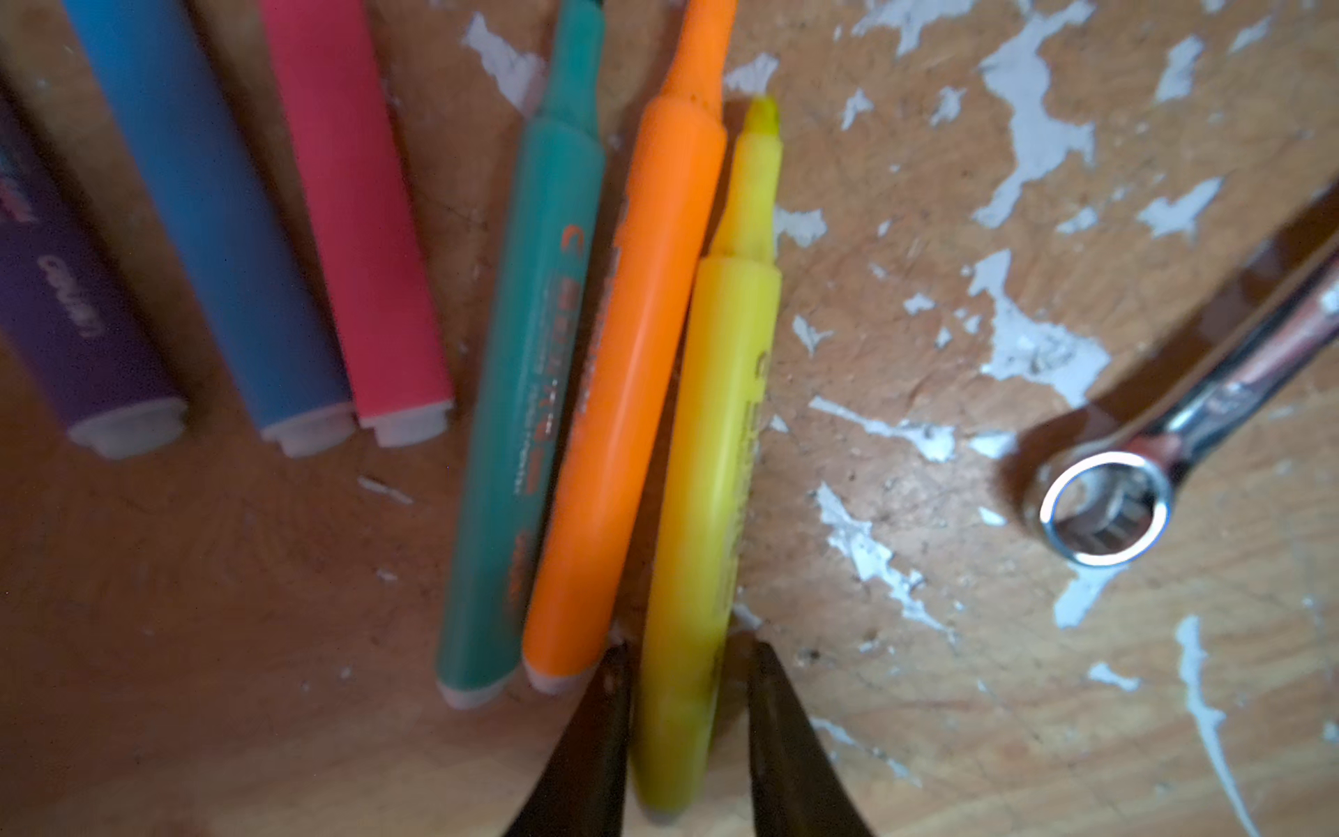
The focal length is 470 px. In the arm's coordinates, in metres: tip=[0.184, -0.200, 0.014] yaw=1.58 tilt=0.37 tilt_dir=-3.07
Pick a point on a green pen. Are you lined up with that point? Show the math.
Green pen: at (560, 167)
Where the gripper would land: (677, 674)
Offset right in the image ≈ -0.018 m
Offset up in the image ≈ 0.087 m
Image right, in the arm's axes = (cos(yaw), sin(yaw)) = (cos(1.58), sin(1.58)) = (-0.009, 1.000)
Image up, in the arm's axes = (-sin(yaw), cos(yaw)) = (-1.000, -0.009)
Move = offset right × image right + offset up × image up = -0.018 × (-0.009, 1.000) + 0.087 × (-1.000, -0.009) = (-0.087, -0.019) m
Target = tip + move = (0.184, -0.200) + (-0.087, -0.019) = (0.097, -0.219) m
Length of the move = √((-0.087)² + (-0.019)²) = 0.089 m
Lined up (within 0.02 m)? 0.089 ≥ 0.02, so no
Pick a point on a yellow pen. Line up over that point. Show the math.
Yellow pen: at (736, 291)
Where the gripper would land: (677, 674)
Offset right in the image ≈ 0.010 m
Offset up in the image ≈ 0.069 m
Image right, in the arm's axes = (cos(yaw), sin(yaw)) = (cos(1.58), sin(1.58)) = (-0.009, 1.000)
Image up, in the arm's axes = (-sin(yaw), cos(yaw)) = (-1.000, -0.009)
Move = offset right × image right + offset up × image up = 0.010 × (-0.009, 1.000) + 0.069 × (-1.000, -0.009) = (-0.069, 0.009) m
Target = tip + move = (0.184, -0.200) + (-0.069, 0.009) = (0.115, -0.191) m
Length of the move = √((-0.069)² + 0.009²) = 0.070 m
Already lined up (within 0.02 m)? 0.070 ≥ 0.02, so no
